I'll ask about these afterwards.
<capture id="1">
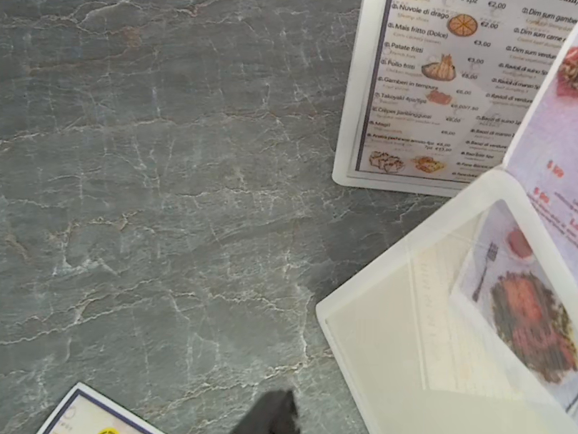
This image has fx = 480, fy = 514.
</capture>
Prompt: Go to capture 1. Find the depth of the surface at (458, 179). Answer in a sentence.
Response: The depth of the surface at (458, 179) is 35.1 cm.

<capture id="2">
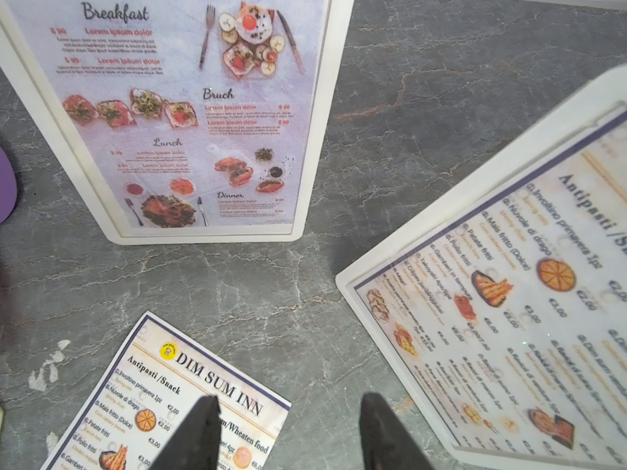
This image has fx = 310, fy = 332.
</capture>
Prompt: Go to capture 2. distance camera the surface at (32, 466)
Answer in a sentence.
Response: The distance from the camera to the surface at (32, 466) is 21.0 cm.

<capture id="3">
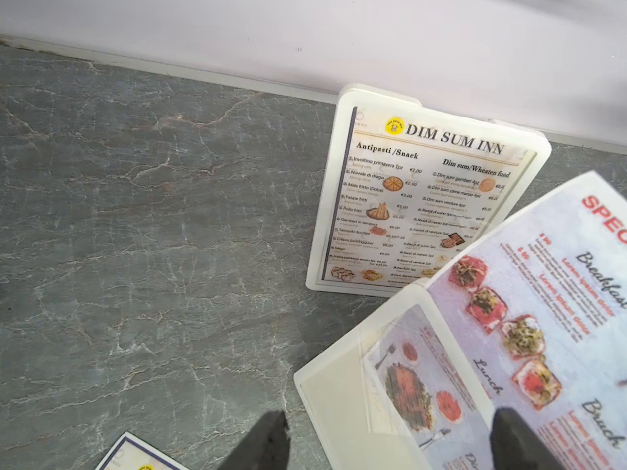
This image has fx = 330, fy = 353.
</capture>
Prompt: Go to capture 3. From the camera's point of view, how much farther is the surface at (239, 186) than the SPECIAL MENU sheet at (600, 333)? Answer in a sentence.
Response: From the camera, the surface at (239, 186) is more distant than the SPECIAL MENU sheet at (600, 333) by 29.9 cm.

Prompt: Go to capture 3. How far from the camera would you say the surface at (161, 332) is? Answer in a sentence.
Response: The distance between the lens and the surface at (161, 332) is 35.6 cm.

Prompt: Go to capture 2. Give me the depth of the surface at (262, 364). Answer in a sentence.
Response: The surface at (262, 364) is at a depth of 26.1 cm.

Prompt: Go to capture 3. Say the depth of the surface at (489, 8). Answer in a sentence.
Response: The distance from the camera to the surface at (489, 8) is 39.4 cm.

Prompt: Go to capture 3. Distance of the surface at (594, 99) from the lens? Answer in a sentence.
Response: The camera depth at the surface at (594, 99) is 48.8 cm.

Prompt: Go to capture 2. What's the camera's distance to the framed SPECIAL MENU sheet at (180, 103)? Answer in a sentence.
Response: The framed SPECIAL MENU sheet at (180, 103) has a depth from the camera of 17.0 cm.

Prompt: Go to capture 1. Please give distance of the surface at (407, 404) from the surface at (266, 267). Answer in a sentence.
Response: The vector from the surface at (407, 404) to the surface at (266, 267) has a length of 13.4 cm.

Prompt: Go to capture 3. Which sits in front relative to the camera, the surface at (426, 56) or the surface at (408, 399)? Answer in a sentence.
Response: For the surface at (426, 56) versus the surface at (408, 399), closer to the camera is the surface at (408, 399).

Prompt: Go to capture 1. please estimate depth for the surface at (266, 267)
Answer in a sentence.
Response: Looking through the camera, the surface at (266, 267) is about 36.3 cm away.

